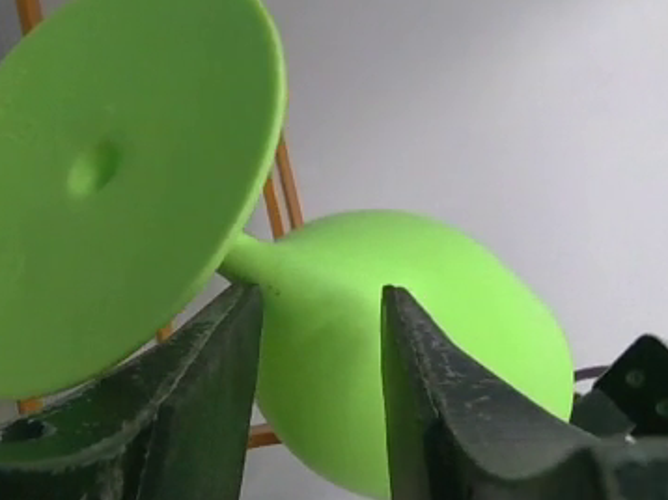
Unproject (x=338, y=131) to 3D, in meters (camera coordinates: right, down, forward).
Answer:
(0.005, -0.121, 0.742)

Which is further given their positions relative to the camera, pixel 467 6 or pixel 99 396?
pixel 467 6

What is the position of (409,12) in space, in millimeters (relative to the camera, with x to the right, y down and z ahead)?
(77, -242, 729)

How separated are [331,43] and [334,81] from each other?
0.126 feet

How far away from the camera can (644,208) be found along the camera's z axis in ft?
2.396

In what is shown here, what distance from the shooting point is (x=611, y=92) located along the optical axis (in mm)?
723

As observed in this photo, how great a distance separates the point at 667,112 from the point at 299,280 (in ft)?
2.214

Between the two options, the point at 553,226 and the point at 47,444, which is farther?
the point at 553,226

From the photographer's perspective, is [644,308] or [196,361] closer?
[196,361]

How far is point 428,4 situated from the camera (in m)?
0.727

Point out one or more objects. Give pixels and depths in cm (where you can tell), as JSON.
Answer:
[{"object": "stem", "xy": [247, 262]}, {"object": "bowl", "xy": [334, 355], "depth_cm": 16.1}]

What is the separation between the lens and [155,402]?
8.2cm

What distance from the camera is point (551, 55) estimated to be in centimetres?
72.4

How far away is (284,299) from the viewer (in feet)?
0.516

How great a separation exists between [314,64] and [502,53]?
0.191 metres

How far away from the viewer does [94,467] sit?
0.060 metres

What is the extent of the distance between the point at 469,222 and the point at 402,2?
9.20 inches

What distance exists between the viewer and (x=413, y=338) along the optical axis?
11.5cm
